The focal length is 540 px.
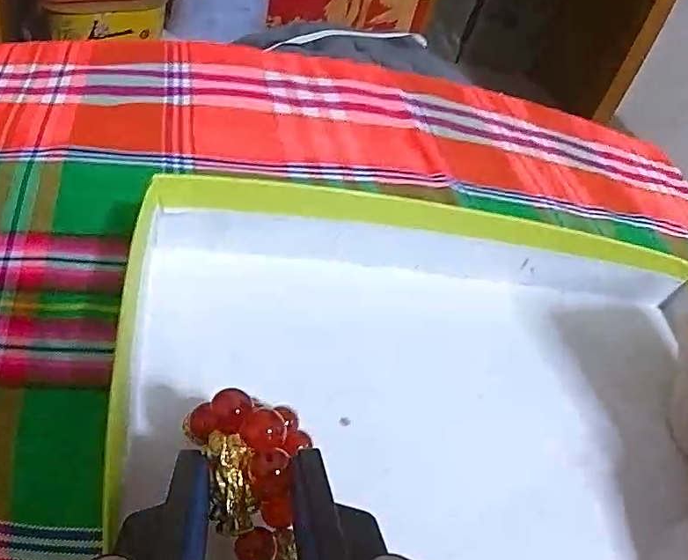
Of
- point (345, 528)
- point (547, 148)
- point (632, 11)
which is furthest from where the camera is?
point (632, 11)

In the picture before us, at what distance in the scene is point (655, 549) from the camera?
0.165 metres

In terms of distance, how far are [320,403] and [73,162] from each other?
5.72 inches

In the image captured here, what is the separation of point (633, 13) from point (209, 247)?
1.892m

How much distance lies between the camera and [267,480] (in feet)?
0.384

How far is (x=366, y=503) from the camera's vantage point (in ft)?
0.479

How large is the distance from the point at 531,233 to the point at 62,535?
0.202m

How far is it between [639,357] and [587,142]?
21.5cm

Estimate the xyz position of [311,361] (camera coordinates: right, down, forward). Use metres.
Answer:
(-0.010, 0.026, 0.172)

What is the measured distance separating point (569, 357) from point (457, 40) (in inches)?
71.08

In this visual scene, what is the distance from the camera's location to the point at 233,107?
0.264 metres

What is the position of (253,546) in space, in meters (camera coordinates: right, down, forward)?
(-0.019, 0.061, 0.112)

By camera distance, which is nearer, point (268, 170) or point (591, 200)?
point (268, 170)

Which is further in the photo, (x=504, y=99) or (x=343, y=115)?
(x=504, y=99)

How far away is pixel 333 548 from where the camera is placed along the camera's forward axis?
0.078m

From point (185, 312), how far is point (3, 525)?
0.286ft

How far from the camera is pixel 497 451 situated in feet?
0.567

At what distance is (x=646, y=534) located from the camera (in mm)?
168

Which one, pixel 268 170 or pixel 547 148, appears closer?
pixel 268 170

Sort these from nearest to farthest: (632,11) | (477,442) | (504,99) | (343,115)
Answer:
(477,442) < (343,115) < (504,99) < (632,11)

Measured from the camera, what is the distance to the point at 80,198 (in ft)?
0.633

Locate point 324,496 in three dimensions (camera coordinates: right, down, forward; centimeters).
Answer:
(-0.3, 3.9, 9.4)

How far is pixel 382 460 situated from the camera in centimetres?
15.7
